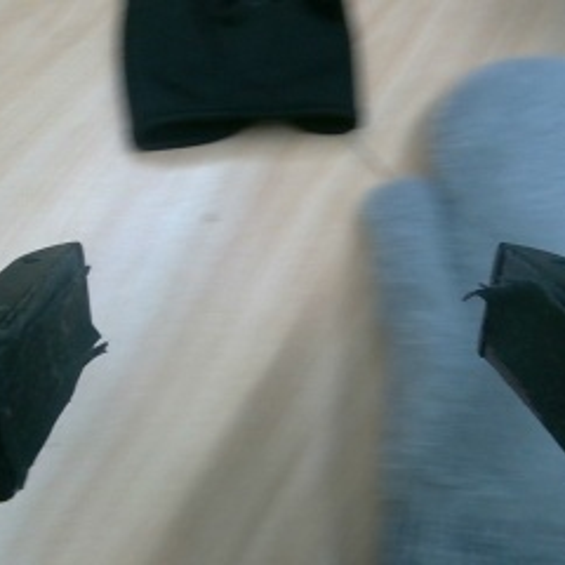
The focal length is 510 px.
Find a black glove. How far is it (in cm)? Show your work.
Pixel: (238, 64)
Edge pixels: (125, 75), (351, 75)
Apparent span = 351 − 125 = 226 px
Real span ≈ 8.8 cm
Distance = focal length × real span / apparent span = 510 × 8.8 / 226 = 19.9 cm
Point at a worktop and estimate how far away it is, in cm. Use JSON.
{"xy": [224, 293], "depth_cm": 17.5}
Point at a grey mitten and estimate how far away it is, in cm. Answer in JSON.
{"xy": [530, 201], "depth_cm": 17.2}
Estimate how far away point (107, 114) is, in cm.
20.3
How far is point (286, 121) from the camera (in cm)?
20.8
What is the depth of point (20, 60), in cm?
21.2
